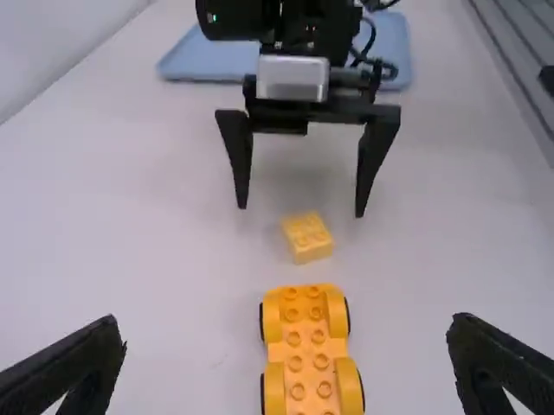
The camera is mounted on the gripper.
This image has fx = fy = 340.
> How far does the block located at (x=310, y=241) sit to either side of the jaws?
The arm's lateral step to align the jaws with the block located at (x=310, y=241) is 2.1cm to the right.
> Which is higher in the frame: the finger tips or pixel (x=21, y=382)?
The finger tips are higher in the frame.
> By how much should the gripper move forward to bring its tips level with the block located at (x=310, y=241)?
Looking down the gripper's axis, the fingertips are behind the block located at (x=310, y=241) by 17.1cm.
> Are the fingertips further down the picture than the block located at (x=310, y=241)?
Yes.
